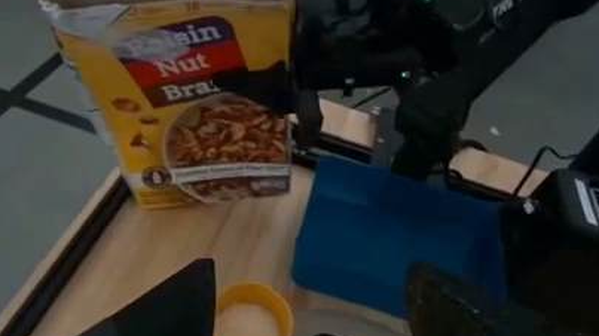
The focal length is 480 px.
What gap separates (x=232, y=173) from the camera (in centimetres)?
57.5

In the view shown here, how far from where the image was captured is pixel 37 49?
2259 mm

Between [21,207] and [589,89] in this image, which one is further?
[589,89]

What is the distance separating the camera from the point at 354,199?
69.9 cm

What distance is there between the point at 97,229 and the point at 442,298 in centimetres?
56.5

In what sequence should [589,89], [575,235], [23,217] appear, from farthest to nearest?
1. [589,89]
2. [23,217]
3. [575,235]

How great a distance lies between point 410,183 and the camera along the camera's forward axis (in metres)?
0.674

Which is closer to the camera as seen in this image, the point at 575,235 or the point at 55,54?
the point at 575,235

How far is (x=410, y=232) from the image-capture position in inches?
27.08

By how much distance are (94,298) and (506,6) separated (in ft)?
1.774

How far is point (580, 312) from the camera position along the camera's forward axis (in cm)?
60.4

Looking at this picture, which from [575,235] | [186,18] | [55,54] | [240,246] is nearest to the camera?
[186,18]

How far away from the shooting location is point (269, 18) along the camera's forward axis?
435 mm

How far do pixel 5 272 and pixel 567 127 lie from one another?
272.8cm

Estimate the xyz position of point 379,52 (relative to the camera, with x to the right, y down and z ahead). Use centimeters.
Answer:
(7.7, -11.1, 48.1)

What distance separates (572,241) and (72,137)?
182.9 centimetres

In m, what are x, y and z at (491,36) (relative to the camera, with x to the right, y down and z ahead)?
(0.216, -0.148, 0.566)

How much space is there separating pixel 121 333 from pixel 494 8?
0.520 m

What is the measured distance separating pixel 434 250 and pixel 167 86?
42.4 centimetres

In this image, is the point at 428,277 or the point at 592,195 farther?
the point at 592,195

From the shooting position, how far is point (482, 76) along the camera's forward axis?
0.617 metres

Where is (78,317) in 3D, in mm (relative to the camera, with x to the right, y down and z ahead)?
(-239, 161, 497)

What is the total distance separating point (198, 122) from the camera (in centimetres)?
51.8
